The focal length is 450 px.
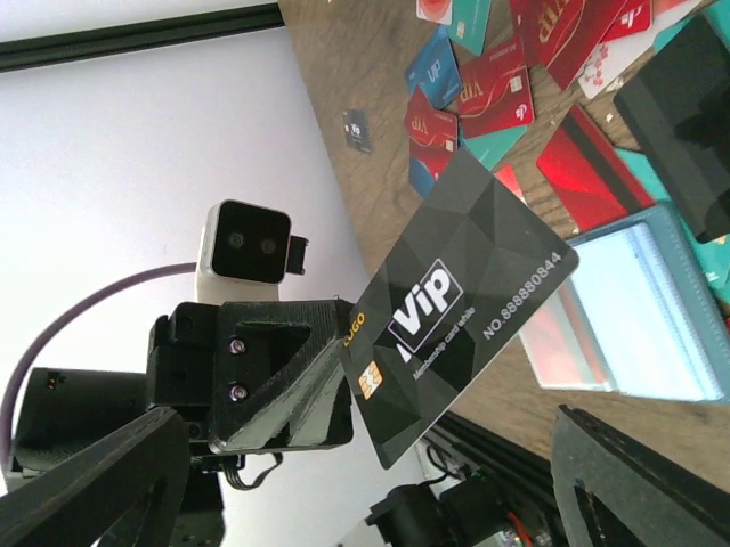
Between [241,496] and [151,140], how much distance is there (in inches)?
23.84

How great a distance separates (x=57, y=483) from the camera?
62mm

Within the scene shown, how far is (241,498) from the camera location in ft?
2.397

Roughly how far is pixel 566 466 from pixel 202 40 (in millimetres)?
860

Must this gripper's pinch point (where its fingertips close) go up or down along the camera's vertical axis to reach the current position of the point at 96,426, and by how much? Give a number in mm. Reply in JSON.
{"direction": "down", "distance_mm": 48}

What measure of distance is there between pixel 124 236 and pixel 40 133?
0.652ft

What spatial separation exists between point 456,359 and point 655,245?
16.7 centimetres

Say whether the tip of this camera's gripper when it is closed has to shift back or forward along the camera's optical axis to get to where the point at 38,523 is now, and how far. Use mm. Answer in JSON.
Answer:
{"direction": "back", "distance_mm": 41}

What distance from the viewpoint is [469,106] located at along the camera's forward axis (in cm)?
34.4

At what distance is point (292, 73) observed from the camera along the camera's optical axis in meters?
0.796

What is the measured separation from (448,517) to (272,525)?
0.394m

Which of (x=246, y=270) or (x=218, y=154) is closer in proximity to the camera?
(x=246, y=270)

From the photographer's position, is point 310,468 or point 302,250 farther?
point 310,468

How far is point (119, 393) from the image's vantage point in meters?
0.247

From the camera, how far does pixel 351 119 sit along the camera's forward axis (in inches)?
23.21

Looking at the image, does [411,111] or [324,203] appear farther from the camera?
[324,203]

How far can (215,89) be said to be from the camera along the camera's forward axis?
0.759m

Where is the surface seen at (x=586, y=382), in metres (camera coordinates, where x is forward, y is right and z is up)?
(0.300, 0.152, -0.074)

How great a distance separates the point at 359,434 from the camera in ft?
2.622

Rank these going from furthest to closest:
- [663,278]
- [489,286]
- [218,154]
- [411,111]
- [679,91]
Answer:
[218,154], [411,111], [663,278], [679,91], [489,286]

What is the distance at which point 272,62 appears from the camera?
788 mm

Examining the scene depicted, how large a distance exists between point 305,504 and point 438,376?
29.50 inches

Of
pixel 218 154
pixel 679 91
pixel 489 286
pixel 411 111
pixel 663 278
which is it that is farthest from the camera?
pixel 218 154

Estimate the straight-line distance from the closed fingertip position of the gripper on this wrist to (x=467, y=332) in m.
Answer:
0.040

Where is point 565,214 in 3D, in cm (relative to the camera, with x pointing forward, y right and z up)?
(28.8, 13.2, 3.8)

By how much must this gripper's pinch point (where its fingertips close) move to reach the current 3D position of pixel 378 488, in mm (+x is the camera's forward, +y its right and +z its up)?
(708, 26, -356)

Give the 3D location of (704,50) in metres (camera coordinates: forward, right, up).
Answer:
(0.183, 0.141, 0.092)
